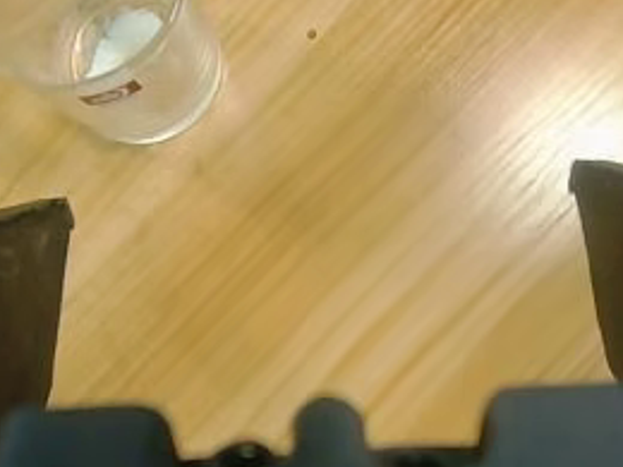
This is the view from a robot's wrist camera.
| the surface at column 89, row 99 range from camera | 8.4 inches. |
| camera-to-surface at column 111, row 3 distance | 11.3 inches. |
| the surface at column 410, row 219 z-depth | 10.8 inches. |
